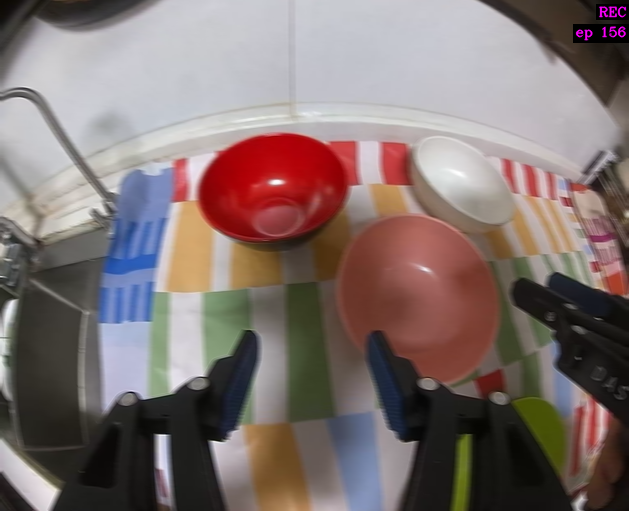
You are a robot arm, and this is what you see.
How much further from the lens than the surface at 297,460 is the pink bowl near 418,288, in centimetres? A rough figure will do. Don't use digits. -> five centimetres
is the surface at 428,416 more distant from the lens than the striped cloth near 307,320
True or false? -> false
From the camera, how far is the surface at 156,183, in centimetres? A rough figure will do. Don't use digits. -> twenty-six centimetres
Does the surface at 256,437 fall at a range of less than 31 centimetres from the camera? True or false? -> true
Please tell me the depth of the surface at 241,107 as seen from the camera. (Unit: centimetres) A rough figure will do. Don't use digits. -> twenty-four centimetres
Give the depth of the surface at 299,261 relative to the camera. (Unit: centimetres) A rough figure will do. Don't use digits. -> twenty-two centimetres
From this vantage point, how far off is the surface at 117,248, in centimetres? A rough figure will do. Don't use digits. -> twenty-one centimetres
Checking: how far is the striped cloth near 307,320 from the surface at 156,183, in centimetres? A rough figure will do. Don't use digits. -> twenty-four centimetres
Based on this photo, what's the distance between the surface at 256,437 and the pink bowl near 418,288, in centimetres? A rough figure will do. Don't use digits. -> seventeen centimetres
